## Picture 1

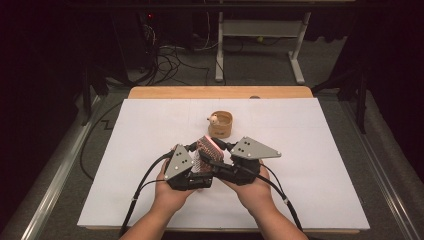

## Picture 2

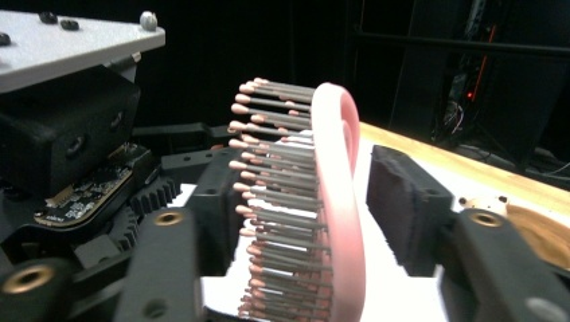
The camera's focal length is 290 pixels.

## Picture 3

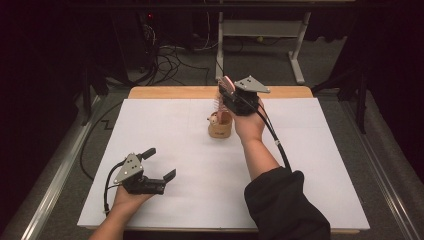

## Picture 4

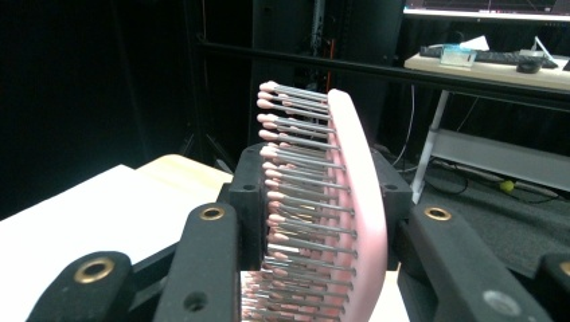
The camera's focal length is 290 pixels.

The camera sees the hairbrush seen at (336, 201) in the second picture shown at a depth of 7.5 cm.
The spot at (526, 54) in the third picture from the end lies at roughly 88.3 cm from the camera.
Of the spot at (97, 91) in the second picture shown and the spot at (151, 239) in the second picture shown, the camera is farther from the spot at (97, 91) in the second picture shown.
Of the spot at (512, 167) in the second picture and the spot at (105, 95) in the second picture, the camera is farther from the spot at (512, 167) in the second picture.
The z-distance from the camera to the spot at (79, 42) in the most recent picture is 99.7 cm.
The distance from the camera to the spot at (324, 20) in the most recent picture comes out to 177.6 cm.
